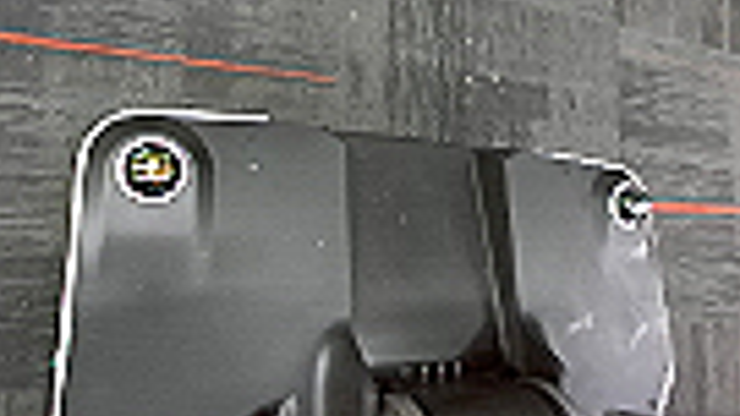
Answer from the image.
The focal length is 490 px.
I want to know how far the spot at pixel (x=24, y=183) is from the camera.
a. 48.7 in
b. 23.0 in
b
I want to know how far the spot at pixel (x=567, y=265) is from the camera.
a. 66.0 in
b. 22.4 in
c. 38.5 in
b
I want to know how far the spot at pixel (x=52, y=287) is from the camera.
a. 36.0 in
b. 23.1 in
b
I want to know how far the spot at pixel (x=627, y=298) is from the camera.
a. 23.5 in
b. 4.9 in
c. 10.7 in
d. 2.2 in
a
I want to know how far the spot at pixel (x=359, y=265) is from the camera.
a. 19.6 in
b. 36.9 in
a
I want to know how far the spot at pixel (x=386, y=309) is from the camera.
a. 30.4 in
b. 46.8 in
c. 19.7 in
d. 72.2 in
c
